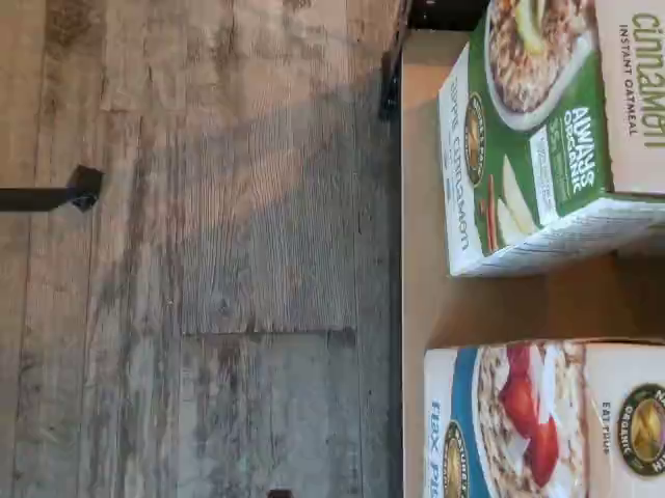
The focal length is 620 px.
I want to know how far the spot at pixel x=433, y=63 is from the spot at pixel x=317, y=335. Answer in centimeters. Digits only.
21.2
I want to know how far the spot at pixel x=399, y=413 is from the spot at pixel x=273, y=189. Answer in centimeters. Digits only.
19.6
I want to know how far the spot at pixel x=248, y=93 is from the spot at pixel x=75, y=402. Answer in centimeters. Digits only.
26.9
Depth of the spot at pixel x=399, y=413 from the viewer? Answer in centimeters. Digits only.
46.3
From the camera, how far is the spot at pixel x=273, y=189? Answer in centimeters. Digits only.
48.9
